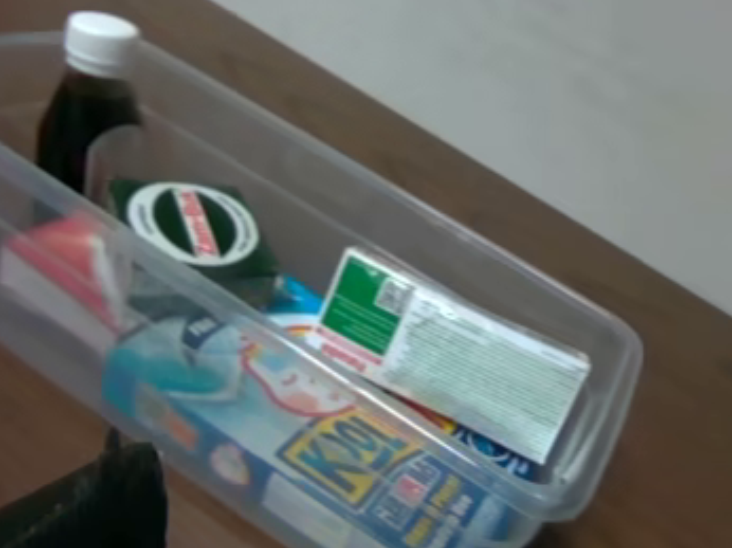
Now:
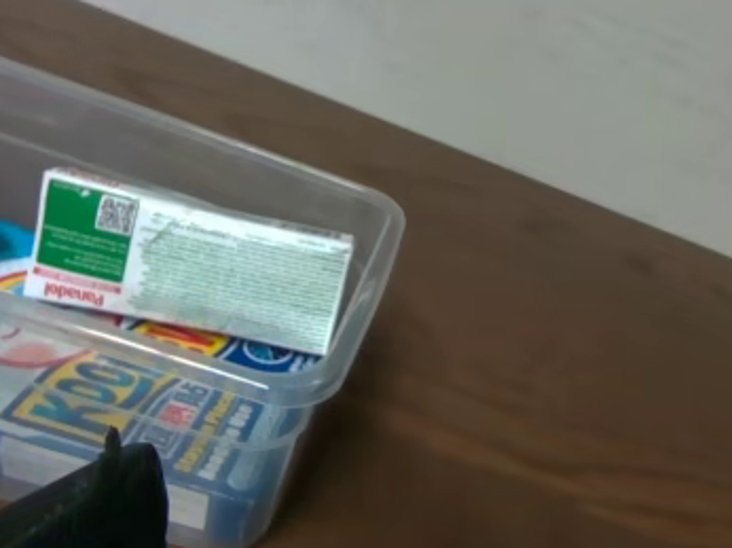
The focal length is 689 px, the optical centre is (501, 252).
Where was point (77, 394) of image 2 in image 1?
[332, 449]
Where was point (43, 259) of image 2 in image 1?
[326, 321]
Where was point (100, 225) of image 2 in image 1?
[378, 302]
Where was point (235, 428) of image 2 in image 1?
[456, 516]
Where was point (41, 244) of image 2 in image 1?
[328, 308]
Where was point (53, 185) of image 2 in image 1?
[350, 261]
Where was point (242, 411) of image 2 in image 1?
[463, 500]
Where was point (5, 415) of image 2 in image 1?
[278, 453]
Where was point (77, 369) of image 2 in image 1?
[334, 425]
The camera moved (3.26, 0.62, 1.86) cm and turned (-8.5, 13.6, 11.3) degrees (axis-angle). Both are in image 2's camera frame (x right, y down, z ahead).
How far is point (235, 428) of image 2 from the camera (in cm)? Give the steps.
Match in image 1: (456, 516)
Lens distortion: small
Without the rotation = (456, 516) rotated by (8.5, -13.6, -11.3) degrees = (336, 431)
Shift in x = 336 - 235 = 101 px
Pixels from centre = 336 - 501 = -165 px
Depth = (focal length · move right - pixels from centre · move ahead) / shift = (689 · 3.26 - (-165) · 1.86) / 101 = (2246.14 - (-306.9)) / 101 = 2553.04 / 101 = 25.3 cm
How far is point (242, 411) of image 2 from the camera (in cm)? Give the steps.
Match in image 1: (463, 500)
Lens distortion: small
Without the rotation = (463, 500) rotated by (8.5, -13.6, -11.3) degrees = (340, 415)
Shift in x = 340 - 242 = 98 px
Pixels from centre = 340 - 501 = -161 px
Depth = (focal length · move right - pixels from centre · move ahead) / shift = (689 · 3.26 - (-161) · 1.86) / 98 = (2246.14 - (-299.46)) / 98 = 2545.6 / 98 = 26.0 cm
